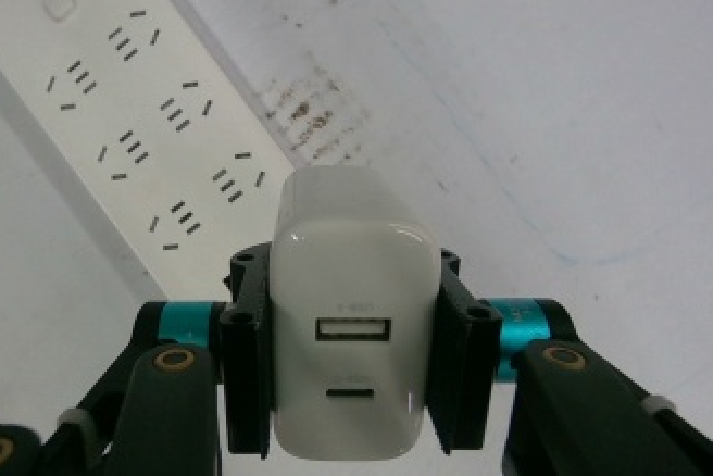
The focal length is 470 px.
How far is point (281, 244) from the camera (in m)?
0.083
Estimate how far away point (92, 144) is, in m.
0.225
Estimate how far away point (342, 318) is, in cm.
8.6
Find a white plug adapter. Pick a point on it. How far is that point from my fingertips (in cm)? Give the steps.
Where the fingertips would meet: pixel (328, 281), depth: about 11.2 cm
White plug adapter: pixel (353, 257), depth: about 8.2 cm
Forward = object depth - fingertip depth = 8.2 - 11.2 = -3.0 cm
Right of the fingertips: about 0.2 cm
Down from the fingertips: about -0.6 cm
Total distance = sqrt(forward^2 + right^2 + down^2) = sqrt((-3.0)^2 + 0.2^2 + (-0.6)^2) = 3.1 cm
